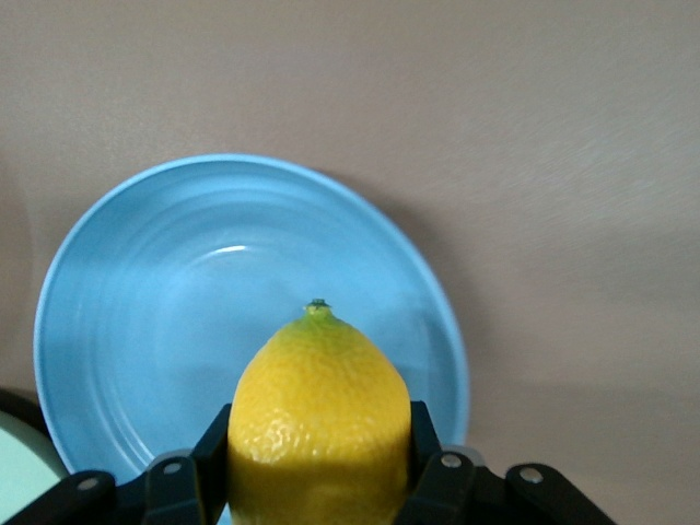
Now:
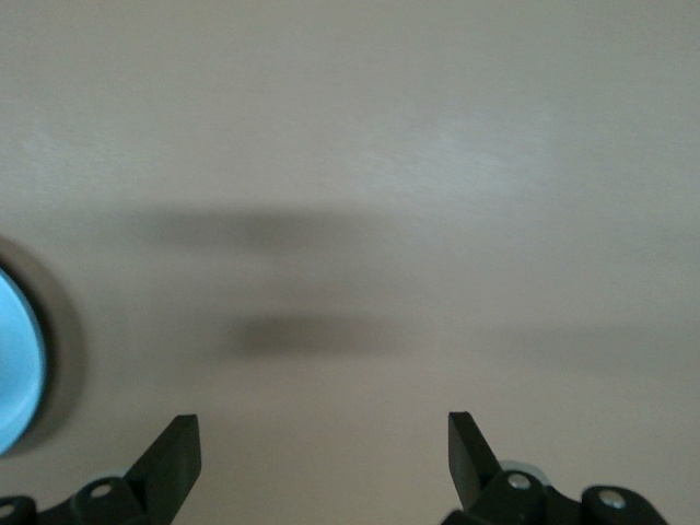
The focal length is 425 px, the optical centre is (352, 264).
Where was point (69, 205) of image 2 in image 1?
[519, 151]
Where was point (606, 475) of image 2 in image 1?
out of view
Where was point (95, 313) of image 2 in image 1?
[530, 353]
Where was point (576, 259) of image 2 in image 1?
out of view
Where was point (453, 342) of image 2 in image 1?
out of view
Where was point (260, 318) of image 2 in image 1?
out of view
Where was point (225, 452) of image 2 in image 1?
out of view
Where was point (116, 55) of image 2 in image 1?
out of view
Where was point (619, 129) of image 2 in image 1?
out of view
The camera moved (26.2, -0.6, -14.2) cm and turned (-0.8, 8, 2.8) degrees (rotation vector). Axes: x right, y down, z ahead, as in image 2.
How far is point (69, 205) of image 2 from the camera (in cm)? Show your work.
In image 1: (519, 151)
Lens distortion: small
Corrected for the turn = (519, 151) rotated by (0.8, -8, -2.8) degrees = (449, 143)
Disparity in x = 449 - 69 = 380 px
Pixels from centre = 449 - 352 = 97 px
Depth = (focal length * move right - pixels from centre * move ahead) / disparity = (425 * 26.2 - 97 * (-14.2)) / 380 = (11135 - (-1377.4)) / 380 = 12512.4 / 380 = 32.9 cm
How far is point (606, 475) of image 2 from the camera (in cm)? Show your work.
In image 1: out of view, so can't triangulate
Depth by eye: about 34.4 cm
